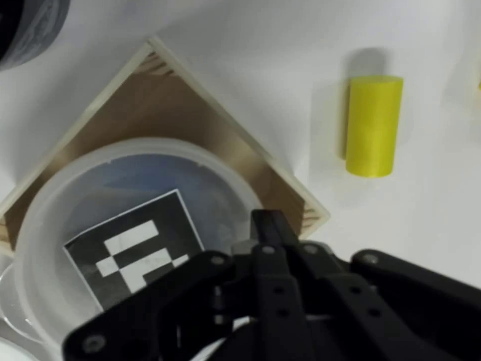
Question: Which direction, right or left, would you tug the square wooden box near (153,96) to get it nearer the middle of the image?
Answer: right

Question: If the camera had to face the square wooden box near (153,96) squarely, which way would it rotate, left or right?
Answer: left

